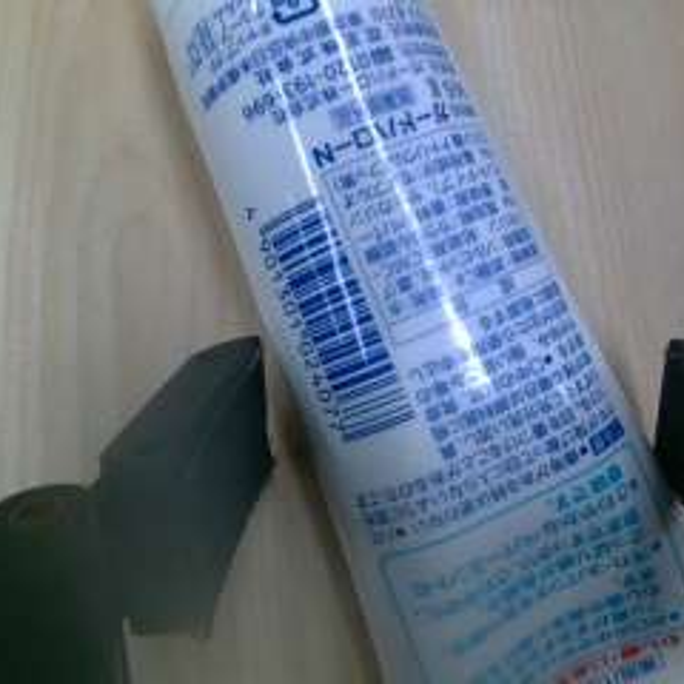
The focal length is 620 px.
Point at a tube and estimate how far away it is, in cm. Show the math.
Location: (534, 577)
Opposite edges: (310, 425), (566, 288)
Size in pixels = √((566 − 310)² + (425 − 288)²) = 290 px
Physical size ≈ 4.2 cm
Distance = focal length × physical size / size in pixels = 620 × 4.2 / 290 = 9.0 cm
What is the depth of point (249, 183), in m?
0.086
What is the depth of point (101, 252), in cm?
11.1
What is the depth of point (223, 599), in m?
0.104
